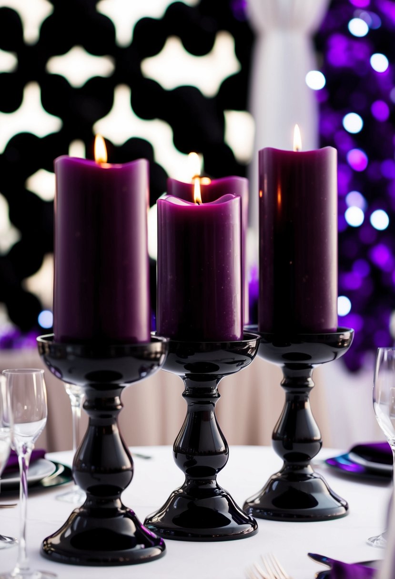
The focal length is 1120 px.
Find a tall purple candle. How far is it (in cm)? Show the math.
Pixel: (100, 252)
Edge pixels: (100, 163), (102, 340)
Size in pixels = sqrt((102 - 100)^2 + (340 - 163)^2) = 177 px
Actual size ≈ 15.6 cm
Depth = focal length * actual size / size in pixels = 1120 * 15.6 / 177 = 98.7 cm
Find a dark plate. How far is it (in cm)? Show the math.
Pixel: (360, 467)
Edge pixels: (327, 459), (391, 474)
Size in pixels = sqrt((391 - 327)^2 + (474 - 459)^2) = 66 px
Actual size ≈ 7.8 cm
Depth = focal length * actual size / size in pixels = 1120 * 7.8 / 66 = 132.4 cm
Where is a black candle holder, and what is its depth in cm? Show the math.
Pixel: (103, 454)
Edge pixels: (103, 345), (103, 564)
Size in pixels = 564 - 345 = 219 px
Actual size ≈ 19.4 cm
Depth = focal length * actual size / size in pixels = 1120 * 19.4 / 219 = 99.2 cm
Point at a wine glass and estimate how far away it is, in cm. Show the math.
Pixel: (75, 419)
Edge pixels: (73, 504), (75, 384)
Size in pixels = sqrt((75 - 73)^2 + (504 - 384)^2) = 120 px
Actual size ≈ 15.6 cm
Depth = focal length * actual size / size in pixels = 1120 * 15.6 / 120 = 145.6 cm
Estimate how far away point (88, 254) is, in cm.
98.8
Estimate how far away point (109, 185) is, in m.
0.986
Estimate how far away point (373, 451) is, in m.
1.352
